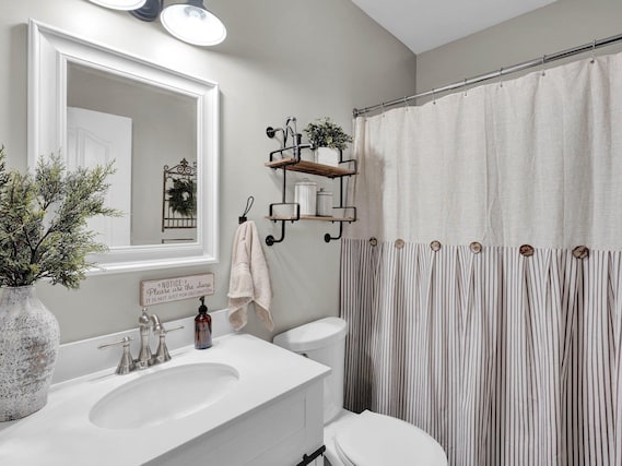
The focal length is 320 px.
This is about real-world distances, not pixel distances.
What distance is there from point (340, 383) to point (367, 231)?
803 millimetres

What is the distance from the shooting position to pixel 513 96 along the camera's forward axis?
4.34ft

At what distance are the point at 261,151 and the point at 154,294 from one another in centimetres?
71

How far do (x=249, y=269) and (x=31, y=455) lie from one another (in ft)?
2.52

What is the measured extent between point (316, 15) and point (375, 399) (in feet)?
6.83

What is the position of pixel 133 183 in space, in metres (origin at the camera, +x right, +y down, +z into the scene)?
(-0.57, -0.16, 1.08)

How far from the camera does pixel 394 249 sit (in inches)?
67.5

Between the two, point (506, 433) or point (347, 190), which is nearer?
point (506, 433)

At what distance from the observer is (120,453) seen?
65 centimetres

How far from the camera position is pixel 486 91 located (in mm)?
1388

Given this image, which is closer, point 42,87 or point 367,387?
point 42,87

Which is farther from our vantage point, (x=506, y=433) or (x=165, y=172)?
(x=506, y=433)

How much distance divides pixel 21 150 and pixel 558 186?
176 centimetres

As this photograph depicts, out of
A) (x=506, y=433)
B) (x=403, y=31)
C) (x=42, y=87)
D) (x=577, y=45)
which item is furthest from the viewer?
(x=403, y=31)

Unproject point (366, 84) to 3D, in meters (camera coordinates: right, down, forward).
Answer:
(0.34, -0.89, 1.92)

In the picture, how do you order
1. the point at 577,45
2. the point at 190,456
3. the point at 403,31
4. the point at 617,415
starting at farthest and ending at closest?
the point at 403,31 → the point at 577,45 → the point at 617,415 → the point at 190,456

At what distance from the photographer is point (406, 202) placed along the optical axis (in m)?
1.66

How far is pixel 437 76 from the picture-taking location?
2.23 m

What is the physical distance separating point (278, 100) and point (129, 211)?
793 millimetres

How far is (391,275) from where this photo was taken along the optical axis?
1717mm

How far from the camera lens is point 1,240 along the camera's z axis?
73cm

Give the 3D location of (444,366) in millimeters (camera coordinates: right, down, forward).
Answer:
(651, 649, 1541)

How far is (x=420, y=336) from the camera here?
162 centimetres
